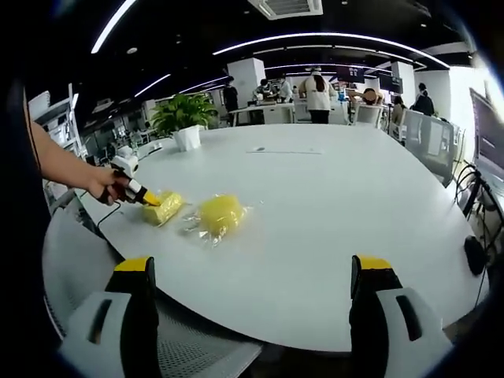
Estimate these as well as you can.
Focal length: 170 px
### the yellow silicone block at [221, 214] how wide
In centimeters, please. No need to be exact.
9 centimeters

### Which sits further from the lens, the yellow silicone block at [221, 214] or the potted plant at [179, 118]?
the potted plant

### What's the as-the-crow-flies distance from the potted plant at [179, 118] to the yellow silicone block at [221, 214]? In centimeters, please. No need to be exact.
65 centimeters

